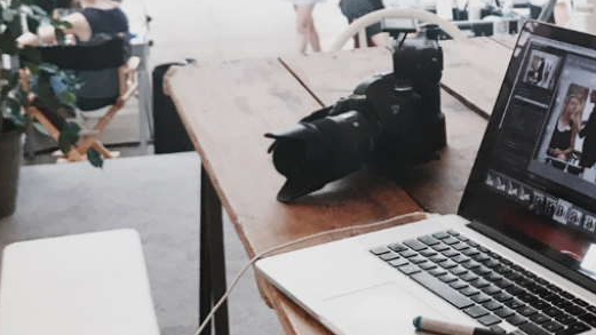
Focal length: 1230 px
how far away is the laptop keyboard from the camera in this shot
1.16 meters.
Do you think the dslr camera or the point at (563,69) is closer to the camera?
The point at (563,69).
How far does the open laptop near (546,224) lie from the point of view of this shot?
1.22 meters.
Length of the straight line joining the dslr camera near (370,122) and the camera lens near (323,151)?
0.08 meters.
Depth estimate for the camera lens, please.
1.35 meters.
